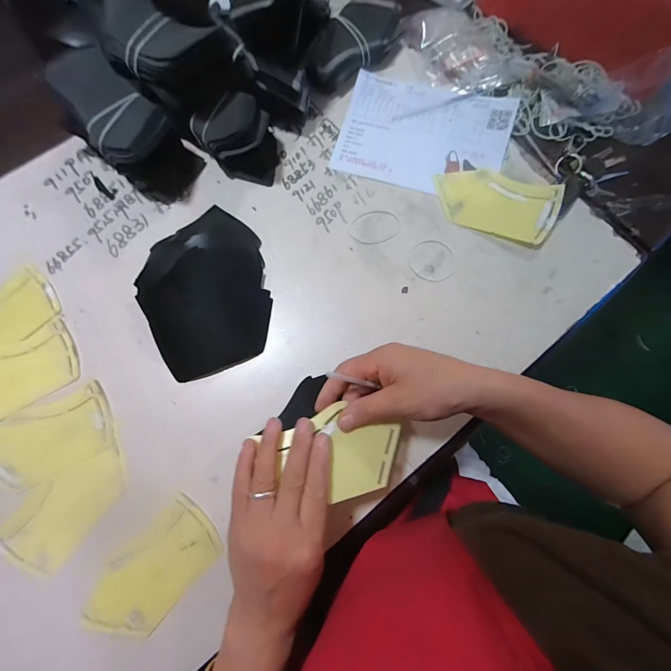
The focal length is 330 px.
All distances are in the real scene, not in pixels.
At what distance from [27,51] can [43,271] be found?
0.37 meters

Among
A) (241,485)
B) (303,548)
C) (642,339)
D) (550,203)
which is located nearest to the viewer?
(303,548)

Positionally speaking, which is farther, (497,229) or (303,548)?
(497,229)

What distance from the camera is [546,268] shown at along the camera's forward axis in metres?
0.39

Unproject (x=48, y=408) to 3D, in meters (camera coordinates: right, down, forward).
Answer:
(-0.303, 0.077, 0.346)

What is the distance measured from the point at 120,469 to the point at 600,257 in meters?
0.58

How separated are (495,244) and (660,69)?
278 mm

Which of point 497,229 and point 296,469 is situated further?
point 497,229

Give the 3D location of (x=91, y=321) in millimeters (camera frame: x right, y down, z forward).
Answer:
(-274, -16, 368)

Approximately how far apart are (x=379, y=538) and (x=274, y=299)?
0.27m

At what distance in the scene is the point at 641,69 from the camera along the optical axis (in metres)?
0.40

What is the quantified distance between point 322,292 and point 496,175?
26.2 centimetres

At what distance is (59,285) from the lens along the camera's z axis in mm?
378

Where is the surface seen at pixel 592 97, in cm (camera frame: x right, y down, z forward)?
(32.9, -30.5, 42.2)

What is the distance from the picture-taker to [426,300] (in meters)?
0.38

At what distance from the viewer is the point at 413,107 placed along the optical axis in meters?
0.43

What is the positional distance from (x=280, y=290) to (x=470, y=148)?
0.995ft

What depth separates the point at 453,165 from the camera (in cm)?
41.7

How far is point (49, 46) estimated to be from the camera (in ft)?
1.42

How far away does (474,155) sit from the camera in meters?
0.42

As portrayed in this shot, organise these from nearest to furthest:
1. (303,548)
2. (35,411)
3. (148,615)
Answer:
1. (303,548)
2. (148,615)
3. (35,411)

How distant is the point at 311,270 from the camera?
15.29 inches

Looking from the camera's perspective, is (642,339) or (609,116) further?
(642,339)
